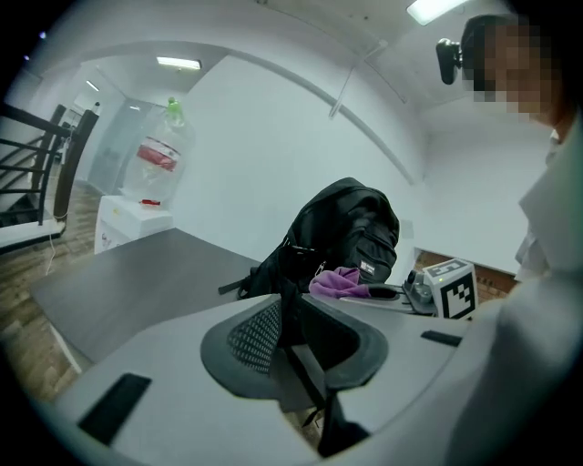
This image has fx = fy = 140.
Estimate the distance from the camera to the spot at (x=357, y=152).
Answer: 40.1 in
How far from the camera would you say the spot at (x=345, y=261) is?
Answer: 11.4 in
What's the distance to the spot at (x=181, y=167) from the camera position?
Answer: 23.2 in
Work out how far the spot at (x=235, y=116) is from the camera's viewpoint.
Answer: 28.1 in
